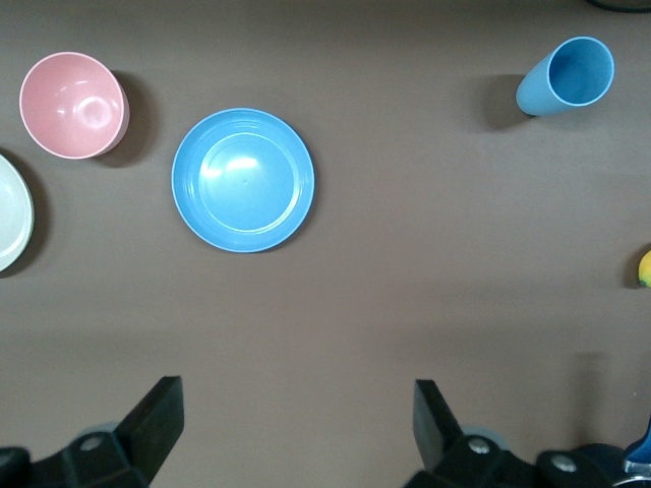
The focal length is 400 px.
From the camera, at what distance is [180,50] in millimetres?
551

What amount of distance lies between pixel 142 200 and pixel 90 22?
0.26 meters

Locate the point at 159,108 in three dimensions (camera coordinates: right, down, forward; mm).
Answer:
(-241, -196, 558)

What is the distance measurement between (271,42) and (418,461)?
0.66 meters

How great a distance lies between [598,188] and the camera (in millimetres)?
568

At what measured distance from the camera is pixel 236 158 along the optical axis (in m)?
0.56

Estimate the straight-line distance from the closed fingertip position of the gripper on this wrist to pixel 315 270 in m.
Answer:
0.42

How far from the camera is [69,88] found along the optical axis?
1.746ft

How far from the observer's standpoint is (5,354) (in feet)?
1.95

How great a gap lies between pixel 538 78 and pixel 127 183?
22.57 inches

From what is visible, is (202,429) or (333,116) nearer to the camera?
(333,116)

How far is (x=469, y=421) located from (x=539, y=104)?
0.47m

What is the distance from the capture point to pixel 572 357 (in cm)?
59.2

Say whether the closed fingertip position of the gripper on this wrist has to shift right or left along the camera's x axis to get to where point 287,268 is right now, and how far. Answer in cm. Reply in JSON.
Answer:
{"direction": "left", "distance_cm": 4.9}

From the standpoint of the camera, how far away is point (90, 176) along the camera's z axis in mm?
568

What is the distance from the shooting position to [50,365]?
0.59 m

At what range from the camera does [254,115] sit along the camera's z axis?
1.773 ft

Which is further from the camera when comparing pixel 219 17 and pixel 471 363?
pixel 471 363

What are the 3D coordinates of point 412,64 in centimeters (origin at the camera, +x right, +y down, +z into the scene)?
(11.9, -25.5, 55.2)

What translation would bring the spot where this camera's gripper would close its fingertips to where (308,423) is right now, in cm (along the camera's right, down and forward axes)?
(-1.9, 21.4, 43.9)

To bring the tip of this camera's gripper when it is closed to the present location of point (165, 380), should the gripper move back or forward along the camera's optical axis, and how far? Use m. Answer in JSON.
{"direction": "back", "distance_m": 0.022}

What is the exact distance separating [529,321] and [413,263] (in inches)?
7.77

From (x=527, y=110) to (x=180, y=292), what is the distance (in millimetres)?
561

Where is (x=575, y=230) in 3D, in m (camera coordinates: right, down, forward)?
(0.363, -0.023, 0.573)
